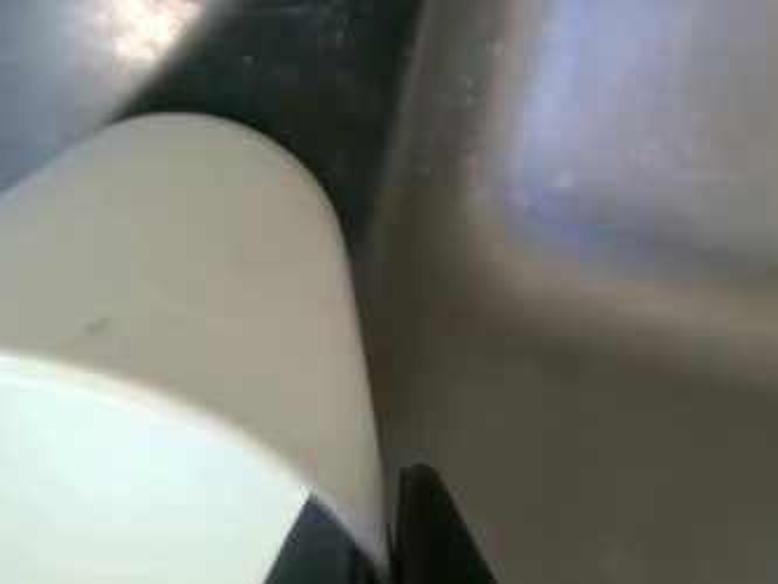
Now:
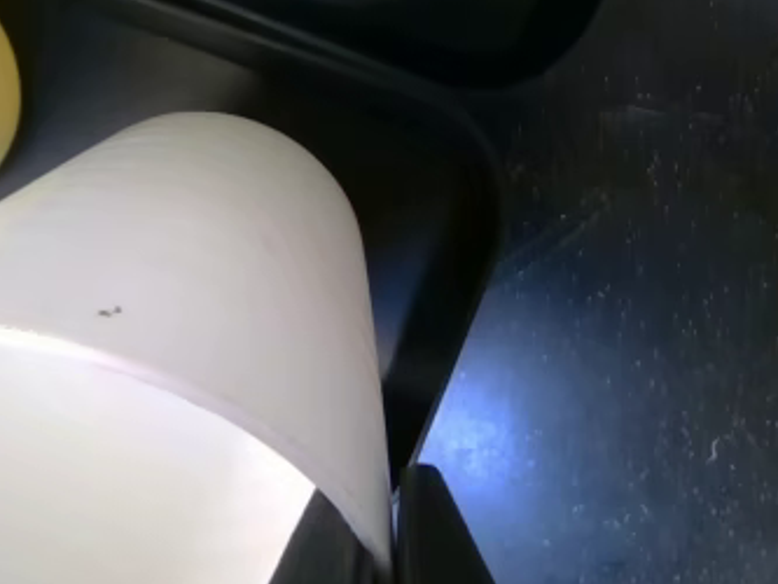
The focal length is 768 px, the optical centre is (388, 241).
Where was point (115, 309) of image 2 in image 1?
on the gripper
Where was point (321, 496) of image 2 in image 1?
on the gripper
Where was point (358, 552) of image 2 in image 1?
on the gripper
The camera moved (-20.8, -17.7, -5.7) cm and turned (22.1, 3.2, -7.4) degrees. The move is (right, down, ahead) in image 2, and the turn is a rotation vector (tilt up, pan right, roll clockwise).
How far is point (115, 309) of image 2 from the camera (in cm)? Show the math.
Same point in image 1: it moves with the camera, so can't triangulate
Estimated depth ≈ 7.4 cm
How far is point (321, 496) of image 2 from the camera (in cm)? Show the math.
Same point in image 1: it moves with the camera, so can't triangulate
Estimated depth ≈ 8.8 cm
